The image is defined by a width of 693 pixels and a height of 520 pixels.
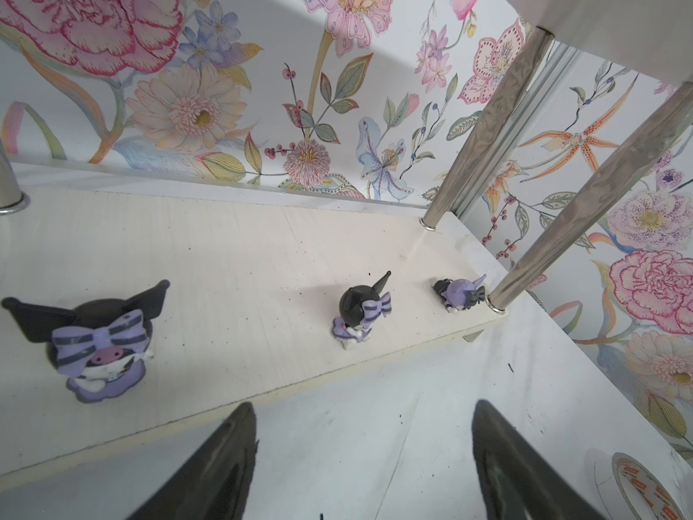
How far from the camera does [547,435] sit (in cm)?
35.1

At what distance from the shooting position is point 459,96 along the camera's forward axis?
58.4 cm

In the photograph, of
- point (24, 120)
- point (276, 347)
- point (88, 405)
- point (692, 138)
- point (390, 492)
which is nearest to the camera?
point (88, 405)

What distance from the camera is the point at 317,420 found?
0.263 metres

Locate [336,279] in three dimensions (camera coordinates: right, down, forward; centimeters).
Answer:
(-0.9, 1.8, 29.9)

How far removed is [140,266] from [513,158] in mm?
774

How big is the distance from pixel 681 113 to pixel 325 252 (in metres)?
0.343

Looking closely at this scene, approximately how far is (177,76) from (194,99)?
3.0 centimetres

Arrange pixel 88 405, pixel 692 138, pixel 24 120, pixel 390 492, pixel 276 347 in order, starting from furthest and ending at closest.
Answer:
pixel 692 138 > pixel 24 120 > pixel 390 492 > pixel 276 347 > pixel 88 405

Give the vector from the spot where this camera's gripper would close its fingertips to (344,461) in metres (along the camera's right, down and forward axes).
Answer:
(-0.006, 0.109, 0.154)

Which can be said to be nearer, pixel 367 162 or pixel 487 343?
pixel 487 343

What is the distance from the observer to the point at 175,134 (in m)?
0.423

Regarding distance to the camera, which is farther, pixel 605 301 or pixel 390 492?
pixel 605 301

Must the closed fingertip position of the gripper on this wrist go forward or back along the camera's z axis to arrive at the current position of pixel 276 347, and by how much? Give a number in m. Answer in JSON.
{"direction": "forward", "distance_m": 0.128}

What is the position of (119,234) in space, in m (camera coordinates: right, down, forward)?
(-0.176, -0.019, 0.239)

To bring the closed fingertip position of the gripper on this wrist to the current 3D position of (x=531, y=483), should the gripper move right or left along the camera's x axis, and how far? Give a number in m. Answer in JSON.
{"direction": "right", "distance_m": 0.034}

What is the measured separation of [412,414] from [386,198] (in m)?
0.486

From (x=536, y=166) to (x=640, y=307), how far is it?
336mm

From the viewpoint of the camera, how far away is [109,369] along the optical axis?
5.68 inches

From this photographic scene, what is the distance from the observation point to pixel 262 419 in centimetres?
24.9

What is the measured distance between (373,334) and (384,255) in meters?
0.122

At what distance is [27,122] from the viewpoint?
35.5cm

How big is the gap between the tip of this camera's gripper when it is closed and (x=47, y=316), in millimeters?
135

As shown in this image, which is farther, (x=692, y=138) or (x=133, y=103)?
(x=692, y=138)

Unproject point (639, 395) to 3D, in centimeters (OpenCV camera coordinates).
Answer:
(55.0, 23.8, 51.4)

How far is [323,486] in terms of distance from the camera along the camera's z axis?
9.12 inches

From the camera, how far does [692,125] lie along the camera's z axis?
44.9 cm
